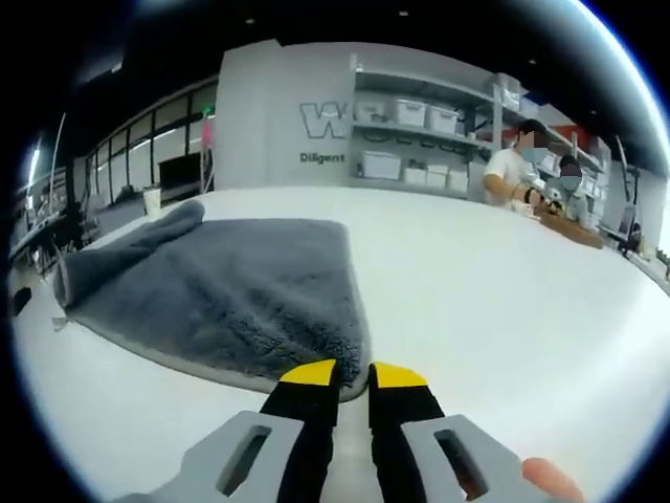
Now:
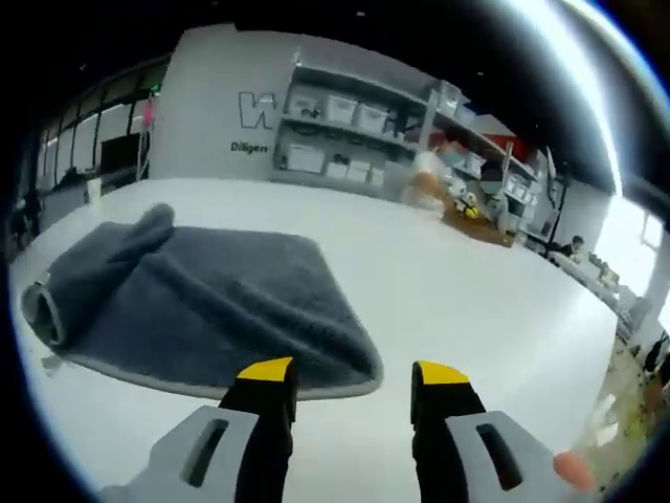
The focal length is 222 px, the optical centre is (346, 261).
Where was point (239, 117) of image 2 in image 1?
[304, 129]
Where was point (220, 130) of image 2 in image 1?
[287, 142]
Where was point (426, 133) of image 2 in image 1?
[498, 130]
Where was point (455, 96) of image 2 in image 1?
[516, 89]
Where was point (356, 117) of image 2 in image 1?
[428, 119]
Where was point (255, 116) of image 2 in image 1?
[322, 126]
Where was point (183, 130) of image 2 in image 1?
[247, 144]
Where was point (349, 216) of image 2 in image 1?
[471, 223]
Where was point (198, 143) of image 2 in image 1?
[265, 156]
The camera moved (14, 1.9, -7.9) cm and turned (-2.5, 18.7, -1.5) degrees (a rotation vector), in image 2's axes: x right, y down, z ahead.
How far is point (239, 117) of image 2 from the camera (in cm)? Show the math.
Same point in image 1: (304, 129)
Lens distortion: too large to triangulate
Estimated depth ≈ 199.2 cm
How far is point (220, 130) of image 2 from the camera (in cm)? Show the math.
Same point in image 1: (287, 142)
Lens distortion: too large to triangulate
Estimated depth ≈ 197.9 cm
